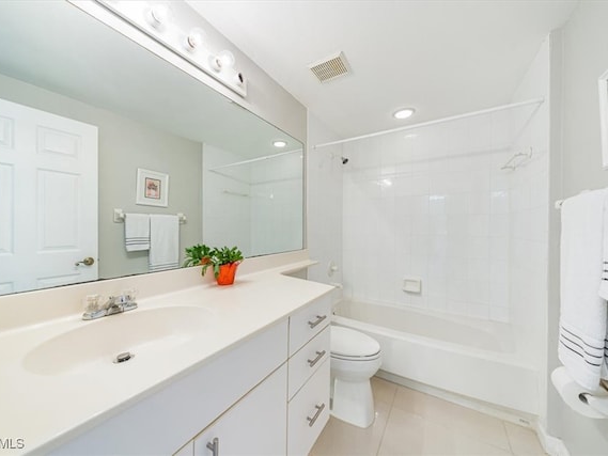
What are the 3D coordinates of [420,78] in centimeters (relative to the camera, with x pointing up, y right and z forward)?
(103, 79, 163)

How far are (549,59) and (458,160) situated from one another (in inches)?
38.2

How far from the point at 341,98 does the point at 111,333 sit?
199cm

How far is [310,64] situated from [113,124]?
1166mm

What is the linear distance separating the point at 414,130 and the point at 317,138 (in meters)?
0.98

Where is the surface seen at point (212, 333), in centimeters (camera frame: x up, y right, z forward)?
(-30, -27, 65)

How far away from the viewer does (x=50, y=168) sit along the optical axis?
70cm

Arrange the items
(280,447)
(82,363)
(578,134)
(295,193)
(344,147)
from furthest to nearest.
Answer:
(344,147) → (295,193) → (578,134) → (280,447) → (82,363)

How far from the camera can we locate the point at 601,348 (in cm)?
72

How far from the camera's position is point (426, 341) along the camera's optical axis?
161 cm

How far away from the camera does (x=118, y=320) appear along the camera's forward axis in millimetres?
737

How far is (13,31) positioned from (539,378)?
264cm

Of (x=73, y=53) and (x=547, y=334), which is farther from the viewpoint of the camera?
(x=547, y=334)

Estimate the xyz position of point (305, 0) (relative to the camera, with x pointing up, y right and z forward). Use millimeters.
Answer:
(1046, -1, 1064)

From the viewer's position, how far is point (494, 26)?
123 centimetres

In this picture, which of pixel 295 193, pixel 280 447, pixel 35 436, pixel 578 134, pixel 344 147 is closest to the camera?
pixel 35 436

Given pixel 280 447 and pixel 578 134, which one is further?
pixel 578 134

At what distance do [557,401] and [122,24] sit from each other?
8.43 feet

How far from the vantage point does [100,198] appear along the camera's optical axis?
0.81 m

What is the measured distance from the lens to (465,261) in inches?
85.7

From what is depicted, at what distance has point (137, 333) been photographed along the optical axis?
779mm

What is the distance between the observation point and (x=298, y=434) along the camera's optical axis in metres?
0.96

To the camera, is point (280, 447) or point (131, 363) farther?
point (280, 447)
